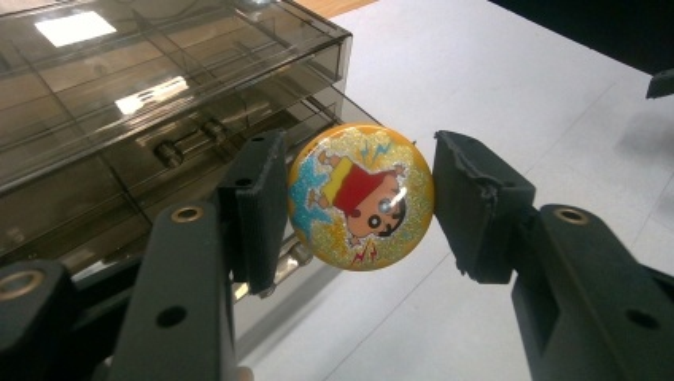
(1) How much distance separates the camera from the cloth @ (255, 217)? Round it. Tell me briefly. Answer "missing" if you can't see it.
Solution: missing
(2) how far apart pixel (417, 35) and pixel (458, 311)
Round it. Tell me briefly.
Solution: The 3D distance between pixel (417, 35) and pixel (458, 311) comes to 14 inches.
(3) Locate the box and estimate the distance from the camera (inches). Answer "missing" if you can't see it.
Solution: (120, 102), 6 inches
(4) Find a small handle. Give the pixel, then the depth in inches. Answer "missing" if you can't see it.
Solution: (186, 143), 6 inches
